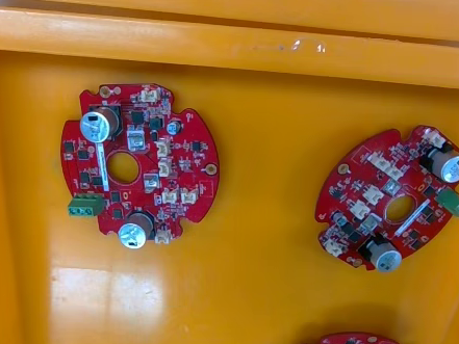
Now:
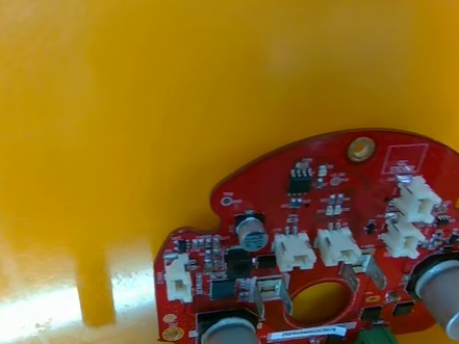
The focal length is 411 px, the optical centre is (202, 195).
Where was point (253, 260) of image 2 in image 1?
out of view
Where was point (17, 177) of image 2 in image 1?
[259, 311]
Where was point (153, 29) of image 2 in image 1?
[320, 285]
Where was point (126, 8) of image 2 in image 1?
[315, 278]
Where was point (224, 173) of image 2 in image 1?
[323, 327]
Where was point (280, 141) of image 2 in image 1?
[346, 323]
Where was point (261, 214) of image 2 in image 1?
out of view
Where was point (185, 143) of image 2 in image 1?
[315, 316]
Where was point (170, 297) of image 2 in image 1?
out of view
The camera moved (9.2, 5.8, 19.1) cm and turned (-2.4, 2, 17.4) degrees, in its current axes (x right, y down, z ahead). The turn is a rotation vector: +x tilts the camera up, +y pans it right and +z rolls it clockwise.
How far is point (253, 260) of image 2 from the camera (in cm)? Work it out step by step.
Same point in image 1: out of view, so can't triangulate
Depth by eye: about 10.2 cm
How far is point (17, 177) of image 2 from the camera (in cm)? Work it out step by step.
Same point in image 1: (259, 311)
Lens distortion: small
Corrected for the turn = (259, 311) rotated by (2.4, -2, -17.4) degrees = (273, 273)
Shift in x = 273 - 17 = 256 px
Pixels from centre = 273 - 202 = 71 px
Depth = (focal length * move right - pixels from centre * move ahead) / shift = (411 * 9.2 - 71 * 19.1) / 256 = (3781.2 - 1356.1) / 256 = 2425.1 / 256 = 9.5 cm
